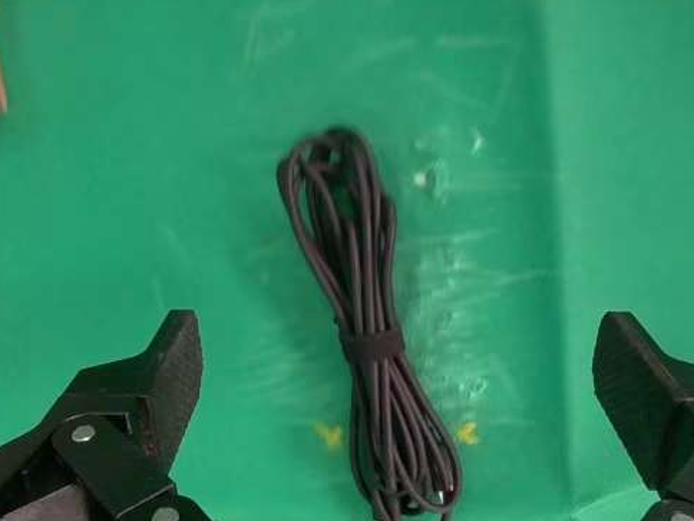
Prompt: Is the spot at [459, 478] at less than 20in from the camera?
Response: Yes.

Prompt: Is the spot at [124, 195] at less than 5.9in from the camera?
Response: No.

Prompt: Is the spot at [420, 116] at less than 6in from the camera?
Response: No.

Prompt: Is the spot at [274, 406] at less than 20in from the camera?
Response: Yes.

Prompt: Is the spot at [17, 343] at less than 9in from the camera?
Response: No.

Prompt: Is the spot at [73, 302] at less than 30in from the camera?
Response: Yes.

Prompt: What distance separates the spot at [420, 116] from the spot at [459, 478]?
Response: 6.5in.

